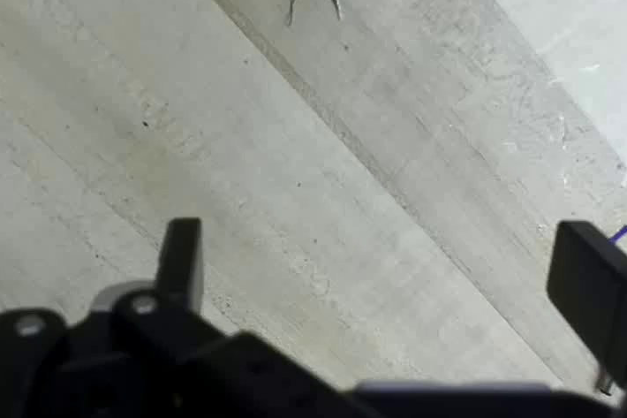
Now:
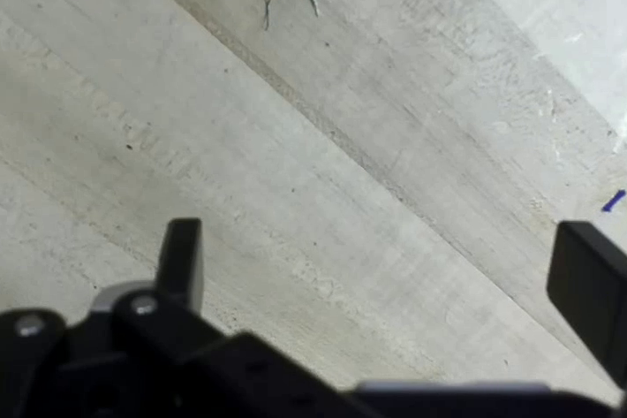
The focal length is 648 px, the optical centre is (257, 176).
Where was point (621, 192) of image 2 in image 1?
[626, 227]
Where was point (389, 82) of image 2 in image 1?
[403, 91]
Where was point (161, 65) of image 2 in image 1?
[184, 49]
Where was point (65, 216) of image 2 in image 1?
[77, 183]
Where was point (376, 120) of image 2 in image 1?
[387, 126]
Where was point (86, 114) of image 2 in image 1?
[108, 87]
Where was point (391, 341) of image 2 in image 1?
[381, 349]
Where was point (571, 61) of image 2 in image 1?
[586, 91]
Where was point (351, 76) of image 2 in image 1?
[367, 80]
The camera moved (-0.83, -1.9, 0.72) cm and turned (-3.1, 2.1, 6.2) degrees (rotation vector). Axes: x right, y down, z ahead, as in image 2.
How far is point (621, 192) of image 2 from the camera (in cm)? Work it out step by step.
Match in image 1: (626, 227)
Lens distortion: small
With the camera's turn undone = (626, 227) rotated by (3.1, -2.1, -6.2) degrees = (596, 153)
Parallax in y = 153 - 192 = -39 px
Pixels from centre = 153 - 176 = -23 px
Depth = (focal length × move down - pixels from centre × move ahead) / parallax = (648 × (-1.9) - (-23) × 0.72) / (-39) = (-1231.2 - (-16.56)) / (-39) = -1214.64 / (-39) = 31.1 cm
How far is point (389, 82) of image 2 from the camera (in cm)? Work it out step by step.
Match in image 1: (403, 91)
Lens distortion: small
With the camera's turn undone = (403, 91) rotated by (3.1, -2.1, -6.2) degrees = (368, 42)
Parallax in y = 42 - 82 = -40 px
Pixels from centre = 42 - 176 = -134 px
Depth = (focal length × move down - pixels from centre × move ahead) / parallax = (648 × (-1.9) - (-134) × 0.72) / (-40) = (-1231.2 - (-96.48)) / (-40) = -1134.72 / (-40) = 28.4 cm
